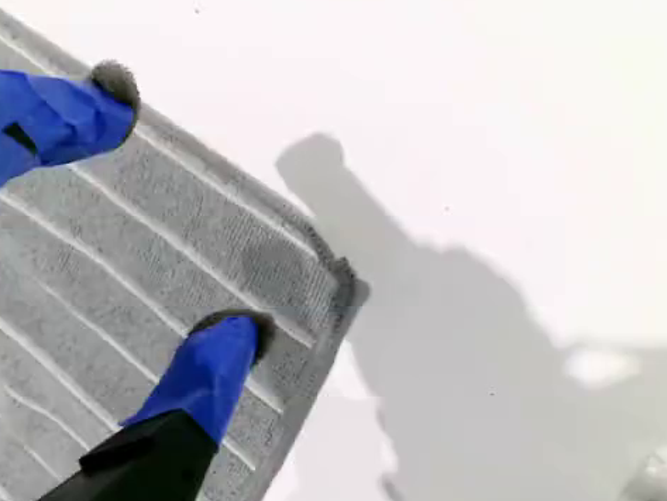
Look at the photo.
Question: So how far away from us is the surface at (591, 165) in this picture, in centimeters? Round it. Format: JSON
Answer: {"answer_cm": 13}

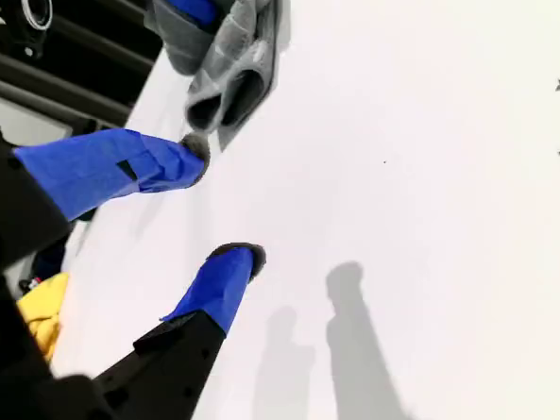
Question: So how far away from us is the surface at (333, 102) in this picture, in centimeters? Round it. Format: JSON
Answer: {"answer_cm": 21}

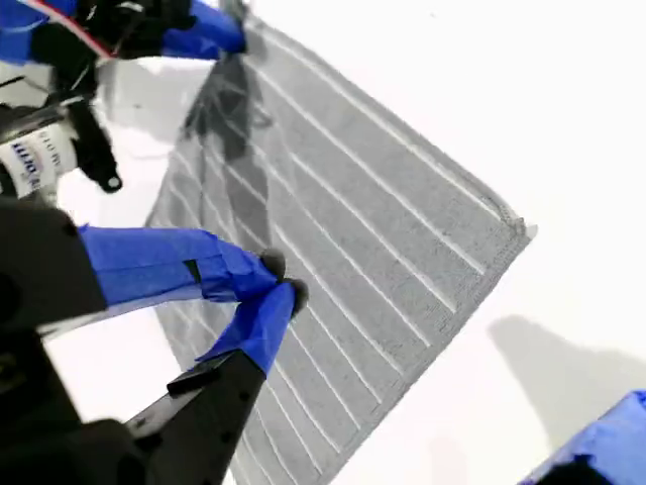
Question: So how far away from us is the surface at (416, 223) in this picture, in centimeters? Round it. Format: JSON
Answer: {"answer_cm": 24}

